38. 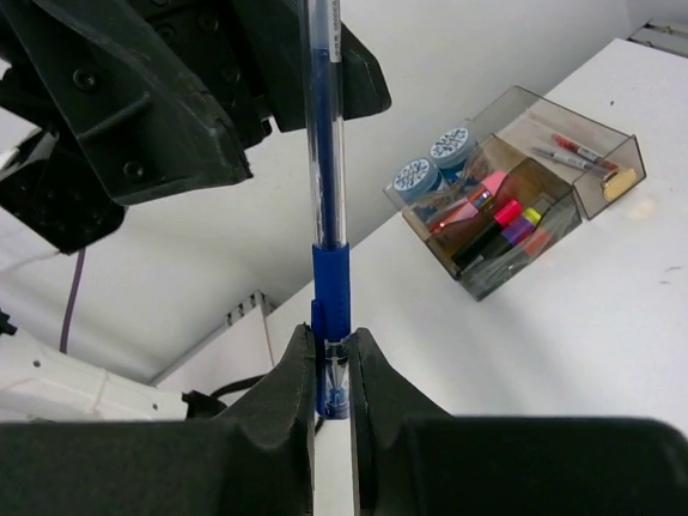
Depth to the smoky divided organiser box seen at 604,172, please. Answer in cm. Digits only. 50.2
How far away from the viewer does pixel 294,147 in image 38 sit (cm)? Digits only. 75.4
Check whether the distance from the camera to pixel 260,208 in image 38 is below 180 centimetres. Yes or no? yes
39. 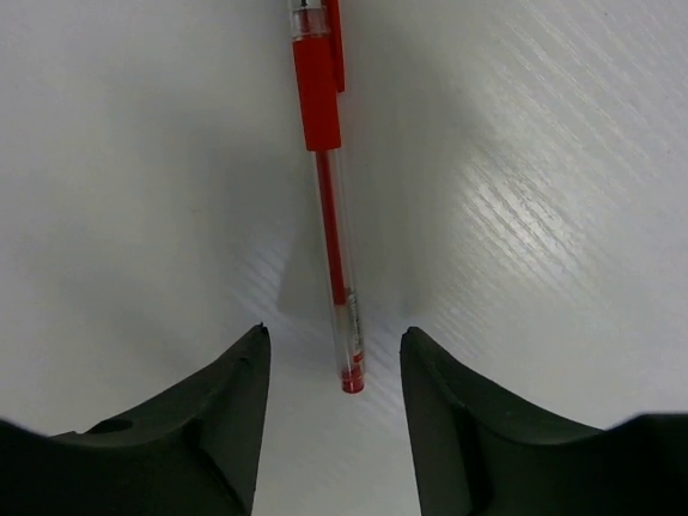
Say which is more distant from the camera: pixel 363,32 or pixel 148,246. pixel 148,246
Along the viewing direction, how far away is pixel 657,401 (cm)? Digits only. 16.0
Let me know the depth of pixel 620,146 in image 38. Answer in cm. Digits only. 48.8
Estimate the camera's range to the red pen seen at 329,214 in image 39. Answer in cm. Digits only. 14.4
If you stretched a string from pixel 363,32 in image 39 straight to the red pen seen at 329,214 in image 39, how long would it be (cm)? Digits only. 5.1
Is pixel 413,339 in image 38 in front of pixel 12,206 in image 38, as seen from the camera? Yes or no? no
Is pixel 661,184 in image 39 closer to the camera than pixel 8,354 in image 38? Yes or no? yes
